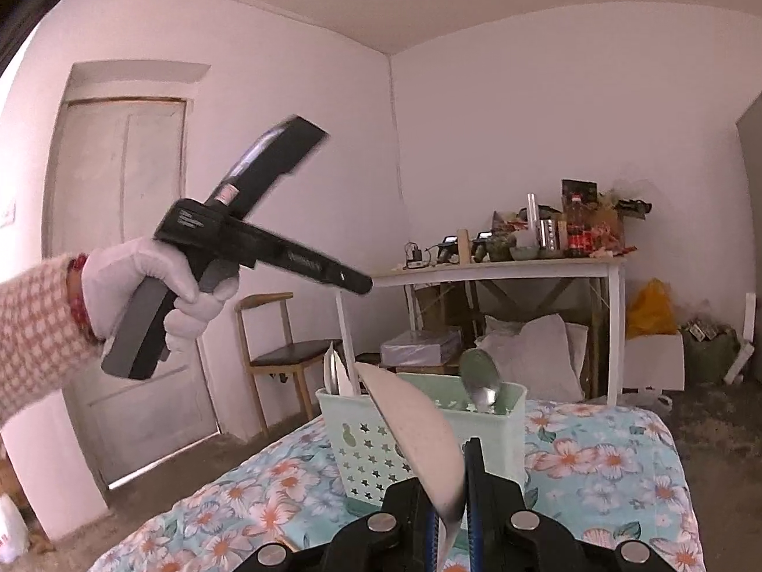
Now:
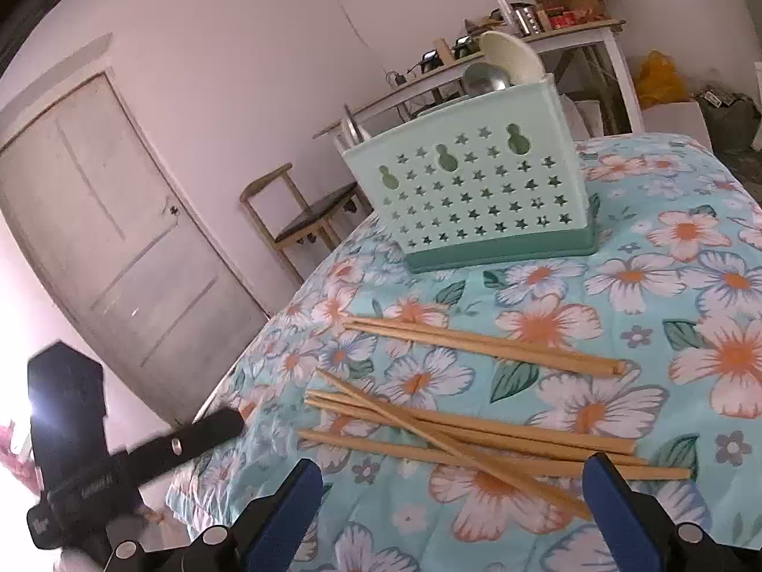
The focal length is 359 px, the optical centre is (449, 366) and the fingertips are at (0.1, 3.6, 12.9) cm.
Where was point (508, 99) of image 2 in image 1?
[473, 421]
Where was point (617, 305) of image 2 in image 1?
out of view
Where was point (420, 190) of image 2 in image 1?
[373, 459]
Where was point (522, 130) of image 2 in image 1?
[481, 446]
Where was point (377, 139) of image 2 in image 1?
[346, 399]
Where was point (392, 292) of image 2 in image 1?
[324, 532]
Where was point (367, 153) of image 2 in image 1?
[336, 406]
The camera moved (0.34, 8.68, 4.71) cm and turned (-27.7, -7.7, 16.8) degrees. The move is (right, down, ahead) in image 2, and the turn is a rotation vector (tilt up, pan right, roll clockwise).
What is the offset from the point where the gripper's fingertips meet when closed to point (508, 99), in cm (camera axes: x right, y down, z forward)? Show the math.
Match in image 1: (473, 421)
Lens distortion: too large to triangulate
Depth by eye ≈ 18.8 cm
Right of the camera ≈ 3.9 cm
Down from the camera ≈ -17.8 cm
From the fingertips = (right, down, depth) − fingertips = (3.9, -17.8, 18.8) − (0.1, 3.6, 12.9) = (3.8, -21.4, 5.9) cm
If I closed now, would that point be between the fingertips? no
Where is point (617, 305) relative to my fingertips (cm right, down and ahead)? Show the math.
Match in image 1: out of view, so can't triangulate
Depth by eye ≈ 20.3 cm
Right of the camera ≈ 10.4 cm
Down from the camera ≈ -3.8 cm
From the fingertips = (right, down, depth) − fingertips = (10.4, -3.8, 20.3) − (0.1, 3.6, 12.9) = (10.3, -7.4, 7.4) cm
If I closed now, would that point be between the fingertips? no
